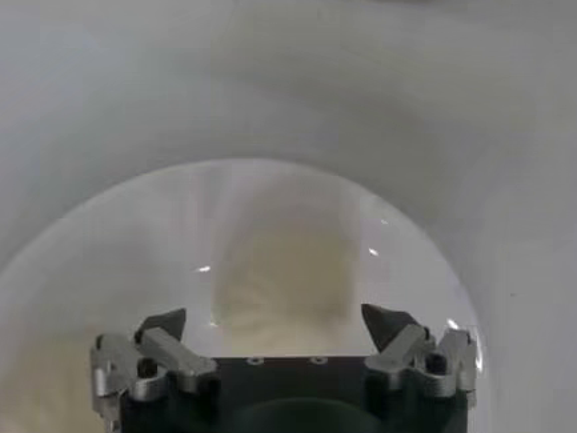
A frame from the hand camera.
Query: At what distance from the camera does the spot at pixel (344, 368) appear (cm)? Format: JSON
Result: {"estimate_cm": 16.2}
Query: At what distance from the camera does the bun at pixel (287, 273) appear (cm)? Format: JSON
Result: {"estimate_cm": 25.5}
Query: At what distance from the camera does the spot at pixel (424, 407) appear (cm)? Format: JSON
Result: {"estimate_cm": 14.7}
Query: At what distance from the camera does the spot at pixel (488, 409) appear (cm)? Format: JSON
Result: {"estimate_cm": 29.7}
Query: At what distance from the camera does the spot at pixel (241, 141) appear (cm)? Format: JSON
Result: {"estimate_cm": 25.5}
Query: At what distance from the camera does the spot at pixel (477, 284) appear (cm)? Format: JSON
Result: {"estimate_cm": 30.5}
